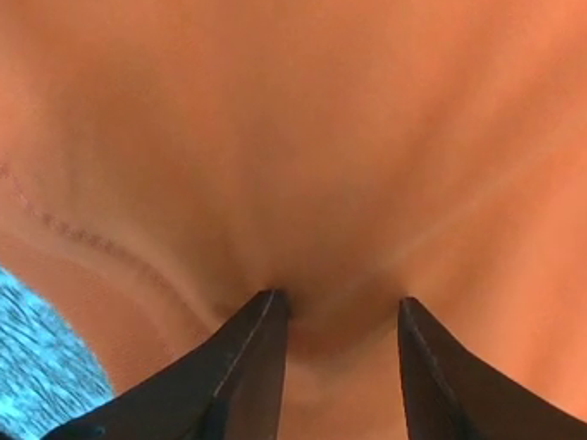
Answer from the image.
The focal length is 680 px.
tool tip to the fabric at <549, 74> along axis:
0.8 inches
L/R offset to the fabric at <549, 74>:
right by 1.6 inches
